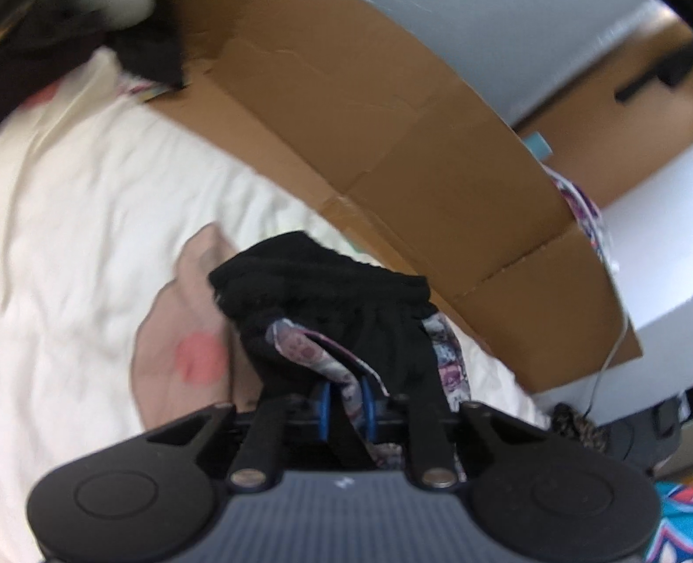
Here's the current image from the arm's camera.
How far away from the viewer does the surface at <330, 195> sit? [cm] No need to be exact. 41cm
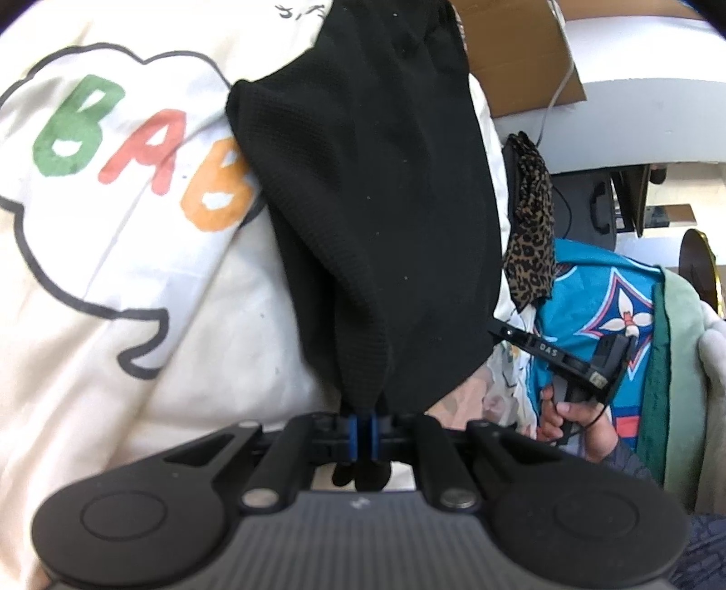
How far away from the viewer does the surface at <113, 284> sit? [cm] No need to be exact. 9cm
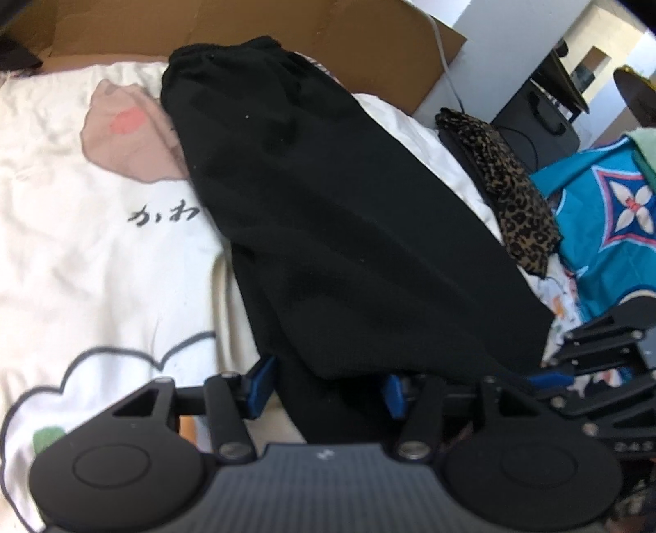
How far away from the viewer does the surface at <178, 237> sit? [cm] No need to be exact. 18cm
